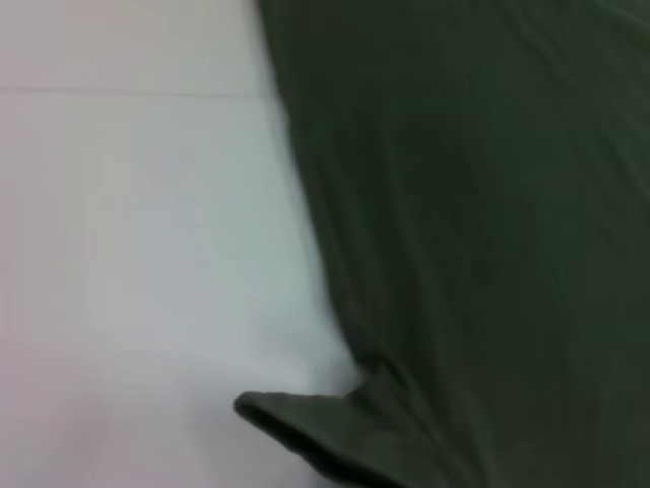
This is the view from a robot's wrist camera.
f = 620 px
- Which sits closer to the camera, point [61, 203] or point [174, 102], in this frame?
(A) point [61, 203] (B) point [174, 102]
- (A)
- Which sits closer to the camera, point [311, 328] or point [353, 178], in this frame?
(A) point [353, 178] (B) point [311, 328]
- (B)
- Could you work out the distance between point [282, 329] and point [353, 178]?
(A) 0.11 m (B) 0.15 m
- (A)
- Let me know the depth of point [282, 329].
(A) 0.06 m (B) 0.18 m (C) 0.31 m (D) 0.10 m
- (C)
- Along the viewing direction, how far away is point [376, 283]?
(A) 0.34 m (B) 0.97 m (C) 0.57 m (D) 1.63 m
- (A)
